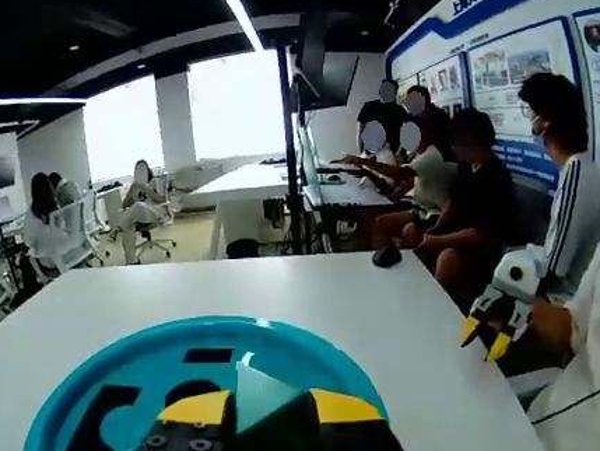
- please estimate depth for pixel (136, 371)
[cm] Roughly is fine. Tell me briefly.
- Close to 15 centimeters.
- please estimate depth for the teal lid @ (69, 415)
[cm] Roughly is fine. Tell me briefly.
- Close to 11 centimeters.
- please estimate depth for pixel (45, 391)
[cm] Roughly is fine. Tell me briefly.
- Close to 30 centimeters.
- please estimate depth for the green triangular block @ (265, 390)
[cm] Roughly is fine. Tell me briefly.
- Close to 11 centimeters.
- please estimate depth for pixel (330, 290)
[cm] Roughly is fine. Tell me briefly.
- Close to 62 centimeters.
